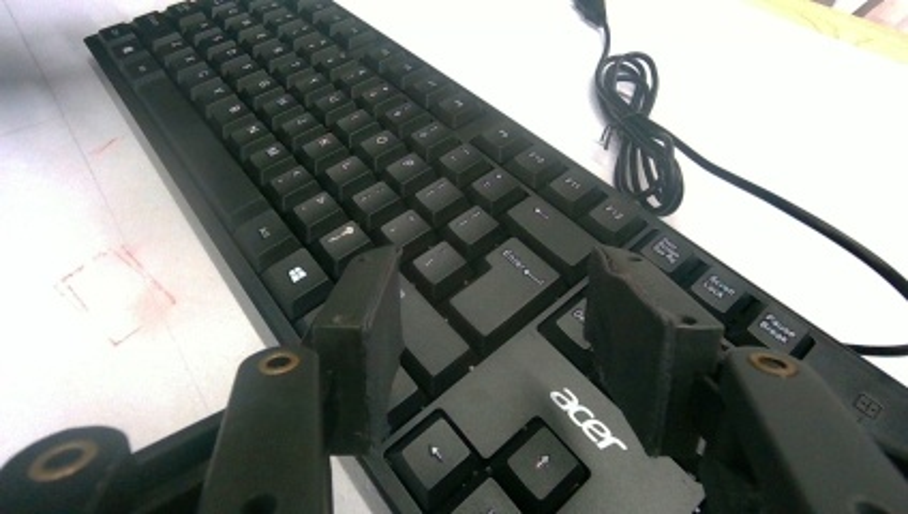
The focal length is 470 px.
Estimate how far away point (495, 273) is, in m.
0.148
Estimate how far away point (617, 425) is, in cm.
12.3
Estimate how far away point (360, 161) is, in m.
0.181
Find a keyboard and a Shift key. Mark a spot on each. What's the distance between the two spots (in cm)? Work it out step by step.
Keyboard: at (335, 155), depth ≈ 18.5 cm
Shift key: at (508, 294), depth ≈ 14.4 cm
Gap in the image plane ≈ 8.3 cm
Depth gap = 18.5 − 14.4 = 4.1 cm
Straight-line distance = √(gap in the image plane² + depth gap²) = √(8.3² + 4.1²) = 9.3 cm
